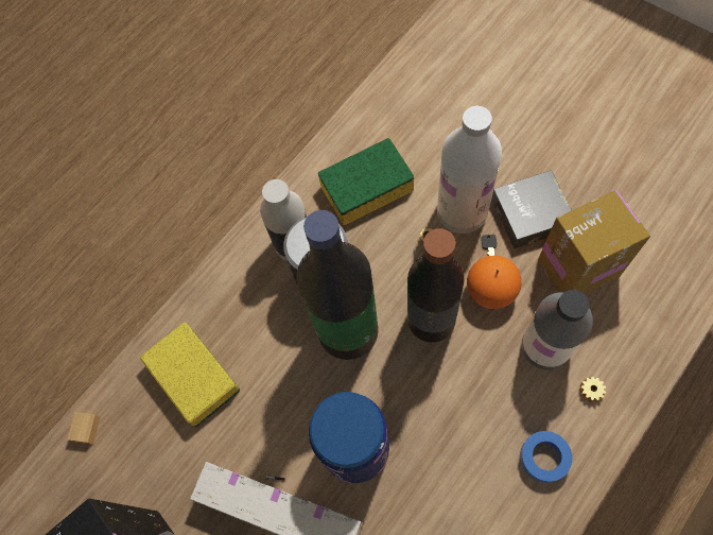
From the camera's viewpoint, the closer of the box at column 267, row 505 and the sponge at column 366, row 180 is the box.
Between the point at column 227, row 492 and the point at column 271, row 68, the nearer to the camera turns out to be the point at column 227, row 492.
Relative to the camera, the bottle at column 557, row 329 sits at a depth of 0.736 m.
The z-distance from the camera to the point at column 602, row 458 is 0.802 m.
